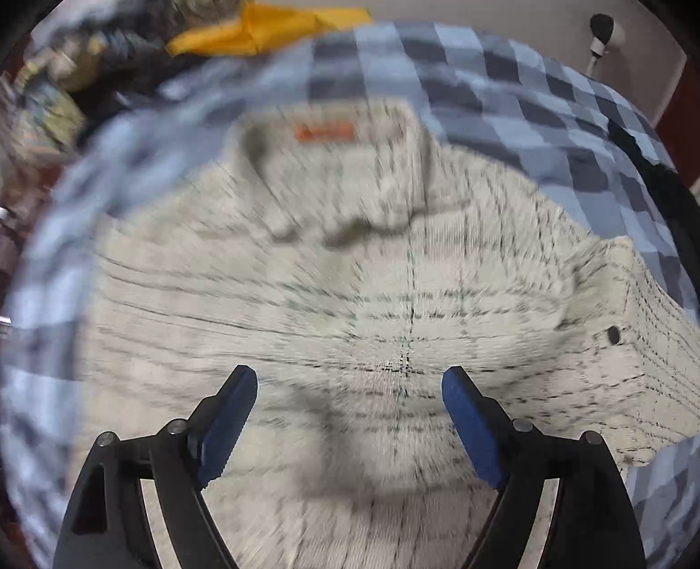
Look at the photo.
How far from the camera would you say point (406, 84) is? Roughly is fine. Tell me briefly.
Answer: About 32 cm from the camera.
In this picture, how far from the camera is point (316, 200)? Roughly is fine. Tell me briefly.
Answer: That's 23 cm.
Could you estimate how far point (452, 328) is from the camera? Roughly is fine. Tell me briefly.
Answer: 19 cm, roughly.
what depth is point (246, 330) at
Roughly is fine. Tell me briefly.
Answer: 19 cm or so.
